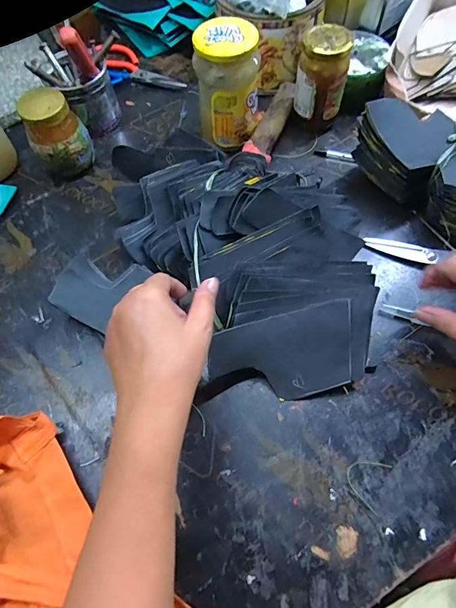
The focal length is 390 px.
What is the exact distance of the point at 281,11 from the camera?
48.6cm

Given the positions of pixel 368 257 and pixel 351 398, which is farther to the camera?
pixel 368 257

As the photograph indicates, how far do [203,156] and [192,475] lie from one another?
13.48 inches

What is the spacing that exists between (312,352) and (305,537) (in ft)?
0.512

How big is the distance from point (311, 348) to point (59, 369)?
25.7 centimetres

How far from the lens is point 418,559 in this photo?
308mm

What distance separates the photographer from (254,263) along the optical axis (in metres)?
0.389

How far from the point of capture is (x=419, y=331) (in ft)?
1.307

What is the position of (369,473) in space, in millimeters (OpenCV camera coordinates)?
(124, 148, 341)

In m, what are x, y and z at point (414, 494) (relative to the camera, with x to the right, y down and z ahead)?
(0.158, 0.161, 0.330)

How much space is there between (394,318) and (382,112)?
0.732ft

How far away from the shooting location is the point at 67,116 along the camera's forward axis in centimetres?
47.2

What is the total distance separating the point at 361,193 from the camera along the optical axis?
0.496m

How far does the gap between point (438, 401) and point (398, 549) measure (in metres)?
0.132

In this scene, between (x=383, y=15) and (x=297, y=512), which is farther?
(x=383, y=15)

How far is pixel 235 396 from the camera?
378mm

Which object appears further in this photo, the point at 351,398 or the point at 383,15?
the point at 383,15

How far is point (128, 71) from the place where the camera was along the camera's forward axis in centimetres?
62.5

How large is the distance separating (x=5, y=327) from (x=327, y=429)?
0.355 meters

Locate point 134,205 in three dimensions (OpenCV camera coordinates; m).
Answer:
(-0.112, -0.117, 0.467)

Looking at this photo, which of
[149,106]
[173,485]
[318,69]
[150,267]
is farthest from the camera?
[149,106]

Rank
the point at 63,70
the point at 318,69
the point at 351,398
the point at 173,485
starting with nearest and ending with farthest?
1. the point at 173,485
2. the point at 351,398
3. the point at 318,69
4. the point at 63,70

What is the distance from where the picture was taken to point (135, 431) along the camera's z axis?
25.8 cm
